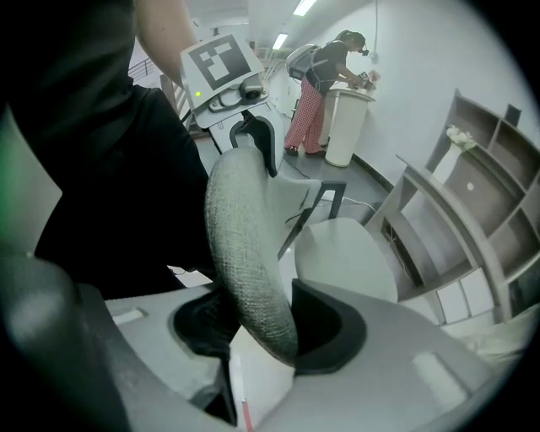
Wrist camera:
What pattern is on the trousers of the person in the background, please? Red and white stripes
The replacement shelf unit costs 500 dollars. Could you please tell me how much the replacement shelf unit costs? 500 dollars
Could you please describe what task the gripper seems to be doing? It seems to be gripping or handling a grey, fabric-covered padded object.
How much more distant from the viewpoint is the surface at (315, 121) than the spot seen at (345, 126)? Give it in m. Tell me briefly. The surface at (315, 121) sits 0.225 m further back.
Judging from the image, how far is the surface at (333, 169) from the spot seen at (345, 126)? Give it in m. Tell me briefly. About 0.450 m apart.
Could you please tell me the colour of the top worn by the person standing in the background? Black
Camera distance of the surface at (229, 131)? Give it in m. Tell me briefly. 0.152 m from the camera.
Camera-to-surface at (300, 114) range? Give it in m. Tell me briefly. Somewhere near 1.112 m.
